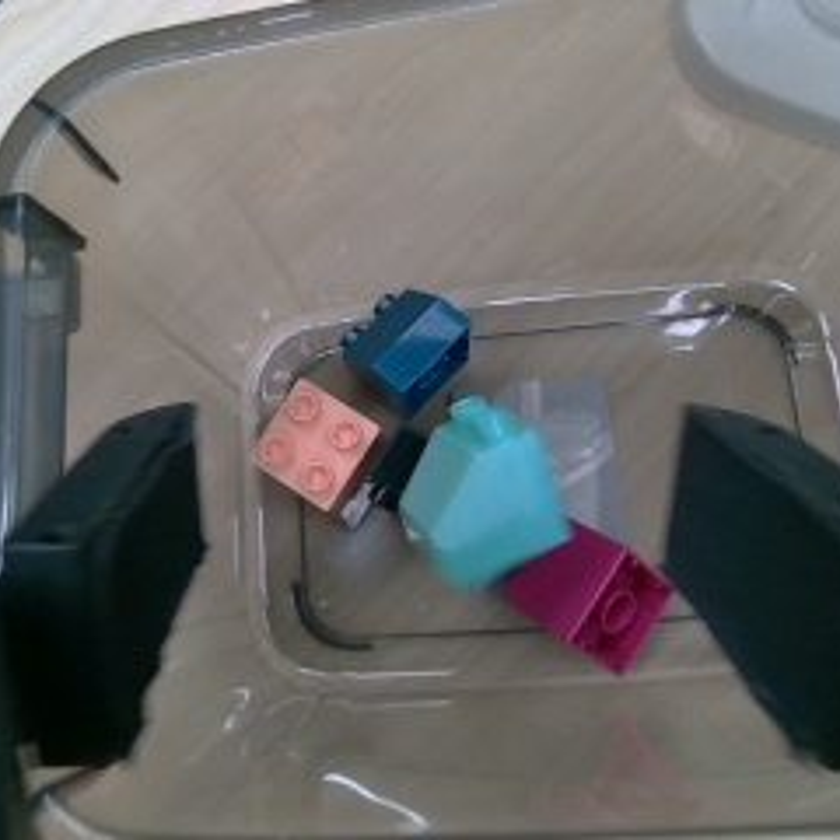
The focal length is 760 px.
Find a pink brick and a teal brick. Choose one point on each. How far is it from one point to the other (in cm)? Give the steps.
Pink brick: at (323, 439), depth: about 24.0 cm
Teal brick: at (484, 491), depth: about 21.2 cm
Gap across the image: about 4.9 cm
Depth gap = 24.0 - 21.2 = 2.8 cm
Total distance = sqrt(gap across the image^2 + depth gap^2) = sqrt(4.9^2 + 2.8^2) = 5.6 cm
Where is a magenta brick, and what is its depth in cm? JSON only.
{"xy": [593, 593], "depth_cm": 20.8}
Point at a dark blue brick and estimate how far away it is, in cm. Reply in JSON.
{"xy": [411, 351], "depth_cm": 23.3}
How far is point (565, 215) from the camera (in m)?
0.274
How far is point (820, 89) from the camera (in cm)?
26.7
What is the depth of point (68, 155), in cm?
16.3
